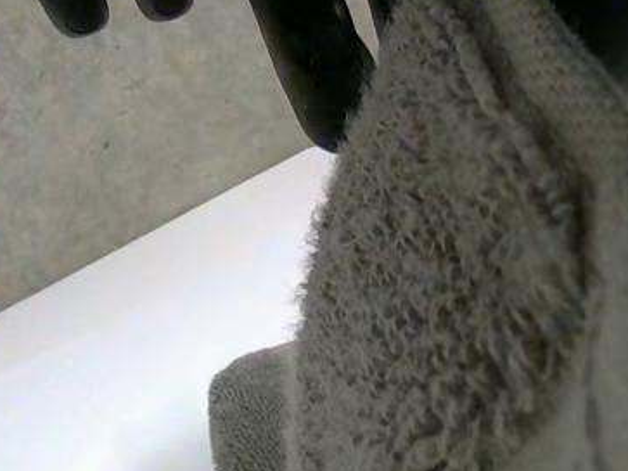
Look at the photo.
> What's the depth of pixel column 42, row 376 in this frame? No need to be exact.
~50 cm
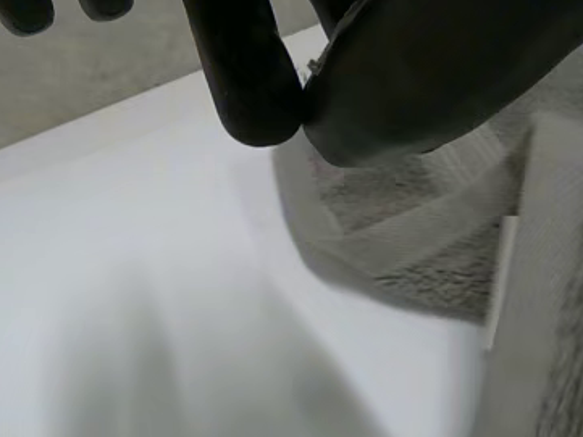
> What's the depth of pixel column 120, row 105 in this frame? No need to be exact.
~64 cm
